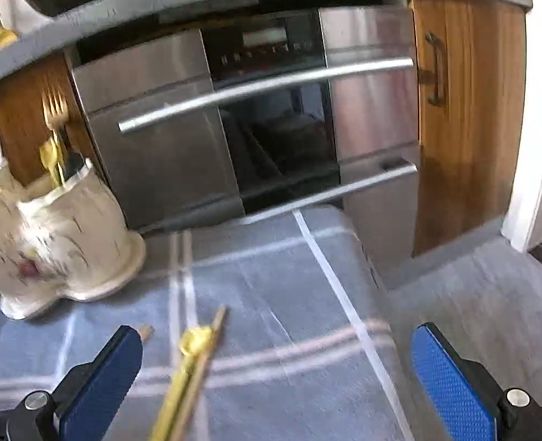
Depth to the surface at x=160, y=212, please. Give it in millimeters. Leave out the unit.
560
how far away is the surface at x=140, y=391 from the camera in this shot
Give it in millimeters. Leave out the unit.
207
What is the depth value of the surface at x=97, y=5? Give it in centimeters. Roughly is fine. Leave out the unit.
35
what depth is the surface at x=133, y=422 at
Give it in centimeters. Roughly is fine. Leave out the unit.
19
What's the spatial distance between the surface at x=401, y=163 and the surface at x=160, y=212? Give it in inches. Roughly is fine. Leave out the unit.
19
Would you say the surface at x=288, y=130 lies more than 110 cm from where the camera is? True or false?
false
